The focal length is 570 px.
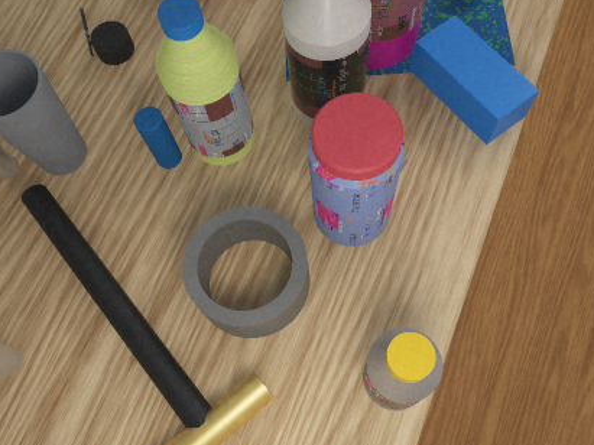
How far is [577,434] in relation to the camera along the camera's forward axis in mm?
1075

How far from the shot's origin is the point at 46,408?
46.5 cm

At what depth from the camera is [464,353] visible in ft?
3.756

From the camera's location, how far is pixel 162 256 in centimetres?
51.0

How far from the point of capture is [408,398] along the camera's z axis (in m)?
0.374

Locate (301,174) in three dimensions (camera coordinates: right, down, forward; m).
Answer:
(0.004, -0.044, 0.532)

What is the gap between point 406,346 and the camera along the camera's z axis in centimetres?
35.7

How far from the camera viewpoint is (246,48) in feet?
1.938

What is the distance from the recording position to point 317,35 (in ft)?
1.428

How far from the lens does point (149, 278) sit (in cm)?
50.2
